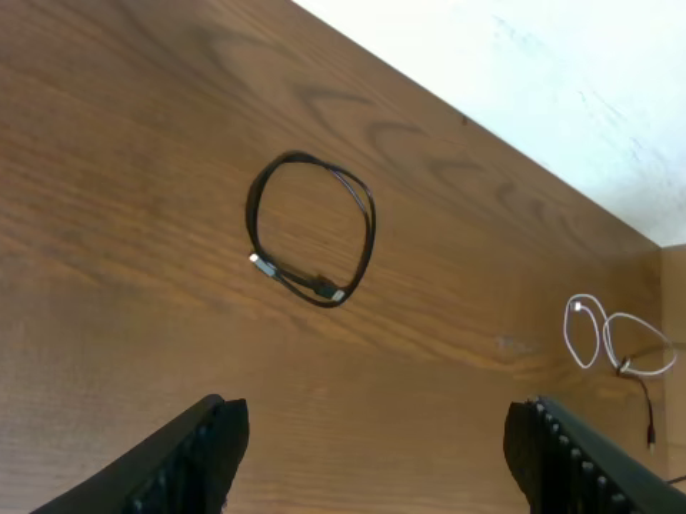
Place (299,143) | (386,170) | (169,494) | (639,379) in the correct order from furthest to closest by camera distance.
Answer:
(639,379) > (386,170) > (299,143) > (169,494)

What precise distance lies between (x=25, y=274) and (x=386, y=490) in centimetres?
38.8

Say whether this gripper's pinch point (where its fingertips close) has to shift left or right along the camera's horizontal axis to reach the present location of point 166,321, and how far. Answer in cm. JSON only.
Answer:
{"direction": "left", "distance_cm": 15.2}

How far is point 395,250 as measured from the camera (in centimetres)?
54.7

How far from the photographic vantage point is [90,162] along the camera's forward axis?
1.263 feet

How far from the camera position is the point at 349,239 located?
1.684ft

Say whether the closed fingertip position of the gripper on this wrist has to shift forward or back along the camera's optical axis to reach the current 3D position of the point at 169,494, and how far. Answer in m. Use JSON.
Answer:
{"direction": "back", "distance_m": 0.024}

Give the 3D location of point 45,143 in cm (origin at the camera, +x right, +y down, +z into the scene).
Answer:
(-22.6, -8.7, 37.0)

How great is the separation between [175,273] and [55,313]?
90mm

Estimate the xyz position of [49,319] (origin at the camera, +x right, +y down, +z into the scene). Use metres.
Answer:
(-0.213, 0.045, 0.353)

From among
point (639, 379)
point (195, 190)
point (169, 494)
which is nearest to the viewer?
point (169, 494)

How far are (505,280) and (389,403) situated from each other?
26.4 cm

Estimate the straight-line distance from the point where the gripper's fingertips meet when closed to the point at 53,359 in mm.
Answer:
338

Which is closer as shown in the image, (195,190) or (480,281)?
(195,190)

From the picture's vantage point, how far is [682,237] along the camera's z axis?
2.999ft

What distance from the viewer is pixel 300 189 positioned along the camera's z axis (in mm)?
488

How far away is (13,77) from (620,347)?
929 millimetres

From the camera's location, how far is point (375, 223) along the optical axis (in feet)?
1.752

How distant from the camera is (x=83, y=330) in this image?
0.364 m

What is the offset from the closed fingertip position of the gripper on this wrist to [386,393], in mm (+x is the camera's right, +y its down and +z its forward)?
(42, 116, 414)

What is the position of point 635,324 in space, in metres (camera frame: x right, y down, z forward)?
(0.569, 0.132, 0.857)

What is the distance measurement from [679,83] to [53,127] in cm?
65.7

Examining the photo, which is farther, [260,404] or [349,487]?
[349,487]

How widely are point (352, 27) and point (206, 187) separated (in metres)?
0.267

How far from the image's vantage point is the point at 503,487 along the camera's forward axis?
58.8 centimetres

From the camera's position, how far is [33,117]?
1.209 feet
